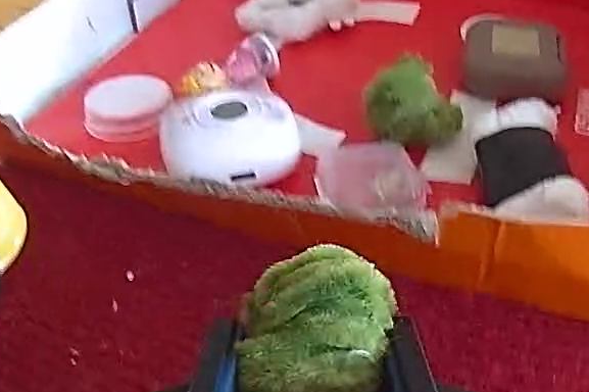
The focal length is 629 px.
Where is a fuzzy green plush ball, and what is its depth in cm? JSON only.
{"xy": [318, 353], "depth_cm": 10.5}
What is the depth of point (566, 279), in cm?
17.2
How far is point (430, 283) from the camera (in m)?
0.20
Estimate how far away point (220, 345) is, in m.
0.11
